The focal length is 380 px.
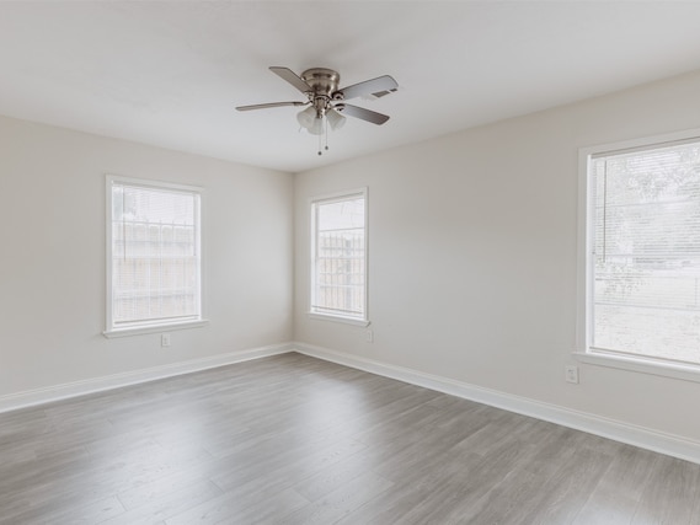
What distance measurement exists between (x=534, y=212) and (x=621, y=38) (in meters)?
1.35

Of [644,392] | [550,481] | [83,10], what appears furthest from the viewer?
[644,392]

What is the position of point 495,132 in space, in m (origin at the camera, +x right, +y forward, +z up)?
(1.31, 3.47, 1.18)

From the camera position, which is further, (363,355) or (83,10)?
(363,355)

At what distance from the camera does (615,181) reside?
289cm

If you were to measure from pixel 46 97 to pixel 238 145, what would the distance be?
1677 millimetres

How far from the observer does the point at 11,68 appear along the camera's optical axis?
95.0 inches

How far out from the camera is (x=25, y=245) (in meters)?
3.32

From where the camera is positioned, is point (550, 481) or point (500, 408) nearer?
point (550, 481)

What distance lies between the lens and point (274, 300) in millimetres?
5285

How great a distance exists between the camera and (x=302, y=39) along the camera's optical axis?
2.13 m

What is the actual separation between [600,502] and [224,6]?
10.7 feet

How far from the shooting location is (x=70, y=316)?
357cm

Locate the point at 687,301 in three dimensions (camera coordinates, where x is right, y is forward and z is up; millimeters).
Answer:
(2266, 2629, -265)

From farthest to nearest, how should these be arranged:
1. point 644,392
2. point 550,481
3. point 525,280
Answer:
point 525,280
point 644,392
point 550,481

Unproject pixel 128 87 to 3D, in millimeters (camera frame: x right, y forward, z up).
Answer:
(-1600, 2706, 1261)

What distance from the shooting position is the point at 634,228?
2809mm

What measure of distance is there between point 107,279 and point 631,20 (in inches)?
178

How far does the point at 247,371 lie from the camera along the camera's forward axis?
14.4ft

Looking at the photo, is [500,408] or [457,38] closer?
[457,38]

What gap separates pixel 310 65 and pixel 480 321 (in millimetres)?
2598

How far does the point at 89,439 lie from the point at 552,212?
3938 mm

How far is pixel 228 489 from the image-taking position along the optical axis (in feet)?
7.06
